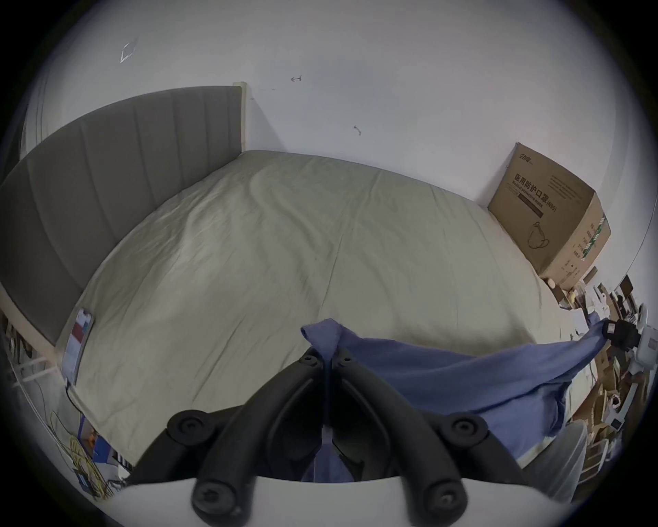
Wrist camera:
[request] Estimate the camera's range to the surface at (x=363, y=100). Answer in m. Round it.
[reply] 0.70
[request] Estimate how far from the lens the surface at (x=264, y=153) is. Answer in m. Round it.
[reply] 0.85
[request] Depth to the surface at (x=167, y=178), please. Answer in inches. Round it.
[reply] 17
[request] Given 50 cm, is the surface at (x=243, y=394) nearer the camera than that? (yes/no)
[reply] yes
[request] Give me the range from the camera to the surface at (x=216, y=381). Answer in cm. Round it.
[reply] 19
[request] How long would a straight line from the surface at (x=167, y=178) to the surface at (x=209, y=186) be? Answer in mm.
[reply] 152
